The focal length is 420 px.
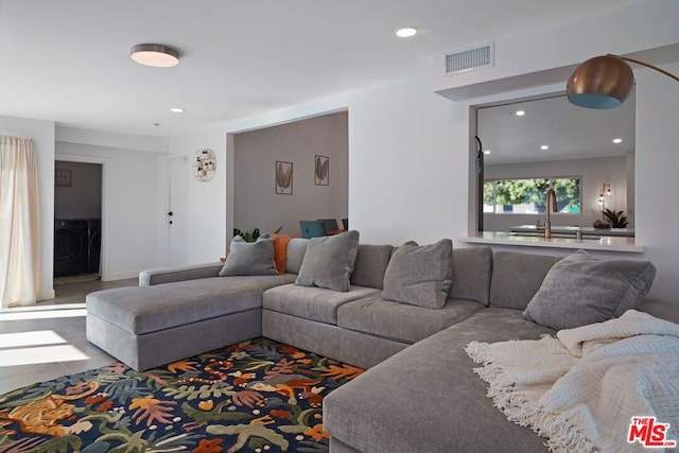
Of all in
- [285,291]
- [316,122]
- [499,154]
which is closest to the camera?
[285,291]

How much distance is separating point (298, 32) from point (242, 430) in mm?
2512

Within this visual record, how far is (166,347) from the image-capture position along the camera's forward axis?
301 centimetres

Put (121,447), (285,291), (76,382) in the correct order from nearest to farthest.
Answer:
1. (121,447)
2. (76,382)
3. (285,291)

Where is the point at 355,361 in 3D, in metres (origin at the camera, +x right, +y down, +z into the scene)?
(0.12, 0.94, 2.93)

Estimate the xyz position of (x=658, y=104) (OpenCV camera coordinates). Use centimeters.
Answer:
(211, -81, 276)

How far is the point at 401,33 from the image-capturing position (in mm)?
2914

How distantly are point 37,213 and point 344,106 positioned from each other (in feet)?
13.4

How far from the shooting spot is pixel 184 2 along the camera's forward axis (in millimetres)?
2461

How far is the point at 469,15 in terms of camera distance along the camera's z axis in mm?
2643

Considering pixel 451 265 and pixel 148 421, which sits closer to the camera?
pixel 148 421

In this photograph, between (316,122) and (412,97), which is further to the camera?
(316,122)

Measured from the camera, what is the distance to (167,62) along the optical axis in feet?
10.6

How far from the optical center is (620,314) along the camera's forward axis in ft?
7.06

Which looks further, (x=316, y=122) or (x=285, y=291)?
(x=316, y=122)

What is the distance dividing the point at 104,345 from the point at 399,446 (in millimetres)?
2767

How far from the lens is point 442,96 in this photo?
3.44 meters

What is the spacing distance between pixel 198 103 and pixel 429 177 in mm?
2797

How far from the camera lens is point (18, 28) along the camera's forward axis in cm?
279

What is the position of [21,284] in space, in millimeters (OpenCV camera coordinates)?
(-3895, 715, 5117)

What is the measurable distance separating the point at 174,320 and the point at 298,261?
1.48 m

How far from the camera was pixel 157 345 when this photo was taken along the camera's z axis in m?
2.97

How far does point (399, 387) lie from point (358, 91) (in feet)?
11.0
